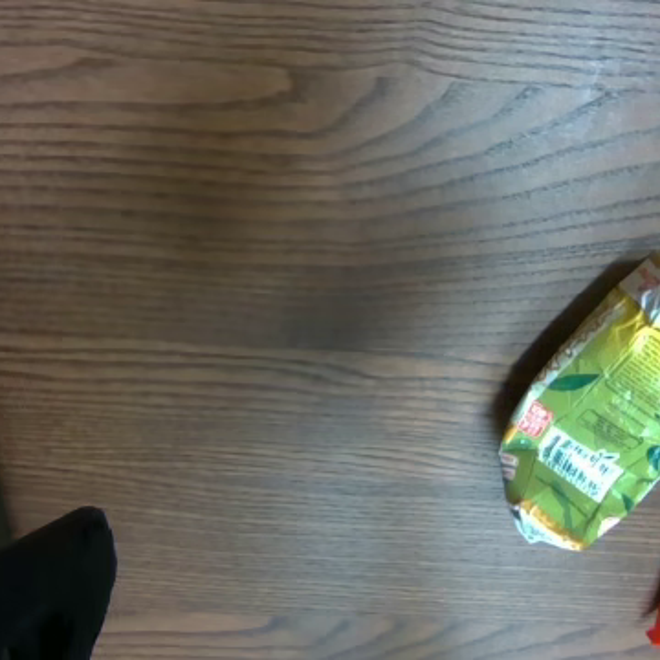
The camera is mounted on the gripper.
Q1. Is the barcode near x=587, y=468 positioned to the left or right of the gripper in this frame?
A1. The answer is right.

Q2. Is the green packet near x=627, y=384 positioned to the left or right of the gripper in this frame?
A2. The answer is right.

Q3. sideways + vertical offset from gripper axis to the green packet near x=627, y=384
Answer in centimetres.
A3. Move the gripper 8.6 centimetres to the right and 5.4 centimetres down.

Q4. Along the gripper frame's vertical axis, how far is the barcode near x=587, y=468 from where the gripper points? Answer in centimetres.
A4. The TCP, moving up or down in the gripper's frame to center on the barcode near x=587, y=468, needs to go 9.7 centimetres down.

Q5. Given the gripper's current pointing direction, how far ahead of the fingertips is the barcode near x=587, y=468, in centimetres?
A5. Something like 13.8 centimetres.

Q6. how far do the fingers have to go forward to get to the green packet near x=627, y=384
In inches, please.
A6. About 5.5 inches along the axis.

